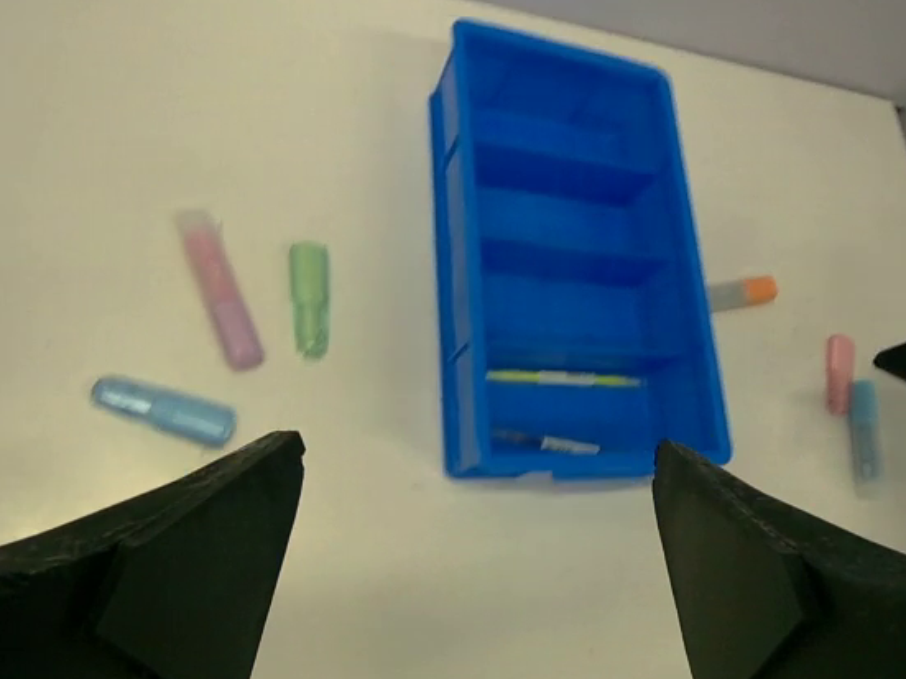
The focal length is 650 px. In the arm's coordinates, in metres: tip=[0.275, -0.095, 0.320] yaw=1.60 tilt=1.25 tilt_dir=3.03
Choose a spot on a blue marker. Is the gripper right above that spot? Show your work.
Blue marker: at (161, 410)
Spot straight below the gripper: (311, 547)
Error right in the image: about -0.101 m
Error up in the image: about 0.077 m
Image right, in the arm's axes = (cos(yaw), sin(yaw)) = (cos(1.60), sin(1.60)) = (-0.029, 1.000)
Image up, in the arm's axes = (-sin(yaw), cos(yaw)) = (-1.000, -0.029)
Move = error right * image right + error up * image up = -0.101 * (-0.029, 1.000) + 0.077 * (-1.000, -0.029) = (-0.074, -0.103) m
Goal = tip + move = (0.275, -0.095) + (-0.074, -0.103) = (0.201, -0.198) m
Distance to move = sqrt((-0.074)^2 + (-0.103)^2) = 0.127 m
Lined up (within 0.02 m)? 0.127 >= 0.02, so no
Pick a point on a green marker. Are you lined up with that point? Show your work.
Green marker: at (309, 298)
Spot straight below the gripper: (311, 547)
Error right in the image: about -0.020 m
Error up in the image: about 0.170 m
Image right, in the arm's axes = (cos(yaw), sin(yaw)) = (cos(1.60), sin(1.60)) = (-0.029, 1.000)
Image up, in the arm's axes = (-sin(yaw), cos(yaw)) = (-1.000, -0.029)
Move = error right * image right + error up * image up = -0.020 * (-0.029, 1.000) + 0.170 * (-1.000, -0.029) = (-0.169, -0.025) m
Goal = tip + move = (0.275, -0.095) + (-0.169, -0.025) = (0.106, -0.120) m
Distance to move = sqrt((-0.169)^2 + (-0.025)^2) = 0.171 m
Lined up (within 0.02 m)? 0.171 >= 0.02, so no
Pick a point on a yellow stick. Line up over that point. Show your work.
Yellow stick: at (563, 375)
Spot straight below the gripper: (311, 547)
Error right in the image: about 0.179 m
Error up in the image: about 0.139 m
Image right, in the arm's axes = (cos(yaw), sin(yaw)) = (cos(1.60), sin(1.60)) = (-0.029, 1.000)
Image up, in the arm's axes = (-sin(yaw), cos(yaw)) = (-1.000, -0.029)
Move = error right * image right + error up * image up = 0.179 * (-0.029, 1.000) + 0.139 * (-1.000, -0.029) = (-0.144, 0.175) m
Goal = tip + move = (0.275, -0.095) + (-0.144, 0.175) = (0.131, 0.080) m
Distance to move = sqrt((-0.144)^2 + 0.175^2) = 0.227 m
Lined up already (within 0.02 m)? 0.227 >= 0.02, so no
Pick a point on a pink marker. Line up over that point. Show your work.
Pink marker: at (221, 290)
Spot straight below the gripper: (311, 547)
Error right in the image: about -0.079 m
Error up in the image: about 0.165 m
Image right, in the arm's axes = (cos(yaw), sin(yaw)) = (cos(1.60), sin(1.60)) = (-0.029, 1.000)
Image up, in the arm's axes = (-sin(yaw), cos(yaw)) = (-1.000, -0.029)
Move = error right * image right + error up * image up = -0.079 * (-0.029, 1.000) + 0.165 * (-1.000, -0.029) = (-0.163, -0.084) m
Goal = tip + move = (0.275, -0.095) + (-0.163, -0.084) = (0.112, -0.179) m
Distance to move = sqrt((-0.163)^2 + (-0.084)^2) = 0.183 m
Lined up already (within 0.02 m)? 0.183 >= 0.02, so no
